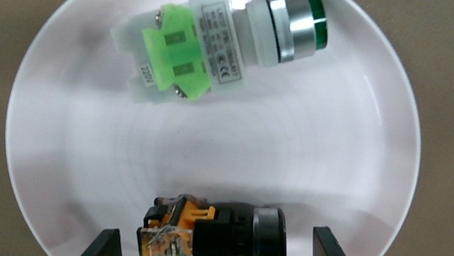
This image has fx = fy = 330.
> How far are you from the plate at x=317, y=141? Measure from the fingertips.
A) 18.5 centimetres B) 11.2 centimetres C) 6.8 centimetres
C
